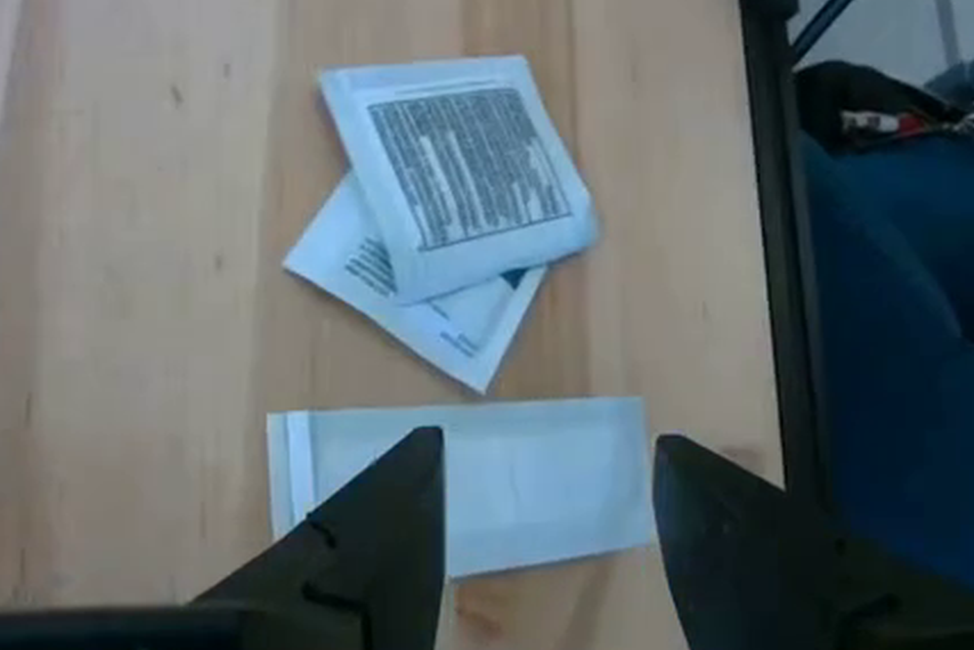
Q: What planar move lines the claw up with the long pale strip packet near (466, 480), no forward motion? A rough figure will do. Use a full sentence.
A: Before approaching the long pale strip packet near (466, 480), the arm must first move 2 cm to the left and 3 cm down.
